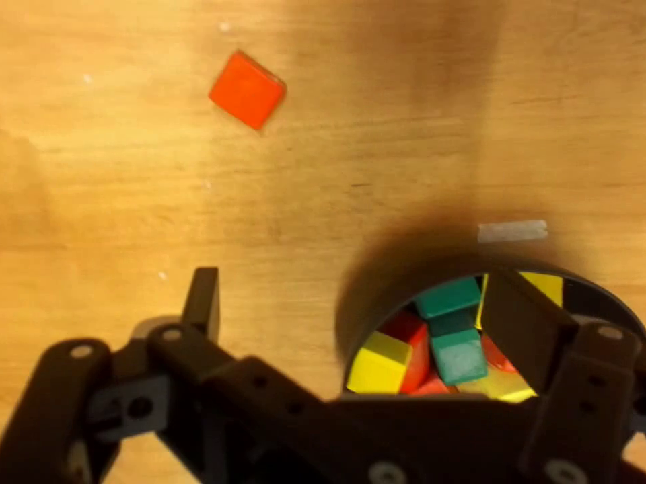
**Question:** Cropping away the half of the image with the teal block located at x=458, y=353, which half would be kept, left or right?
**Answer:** left

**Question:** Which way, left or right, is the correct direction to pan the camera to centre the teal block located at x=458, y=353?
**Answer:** right

